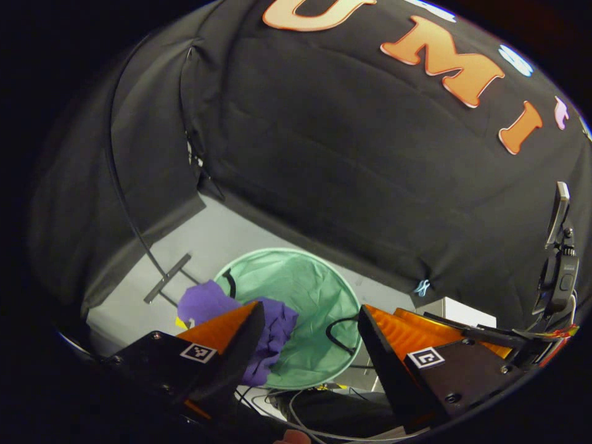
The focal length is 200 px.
> Please determine whether the point at (225, 325) is closer to the camera than the point at (382, 198).
Yes.
> When you look at this photo, can you tell me which of the two, the point at (396, 291) or the point at (237, 147), is positioned farther away from the camera that took it?
The point at (396, 291), by depth.
> How far is the point at (382, 198) from the point at (237, 147)?
Around 58.8 cm.
> What is the distance between the camera and the point at (368, 178)?
Roughly 62.2 cm from the viewpoint.
> I'm checking: the point at (191, 277) further than 30 cm from the camera?
Yes.
> Range to the point at (422, 234)?
Estimated at 69.0 cm.
> Calculate the distance from the point at (396, 291) to the point at (225, 325).
I'd say 112.8 cm.
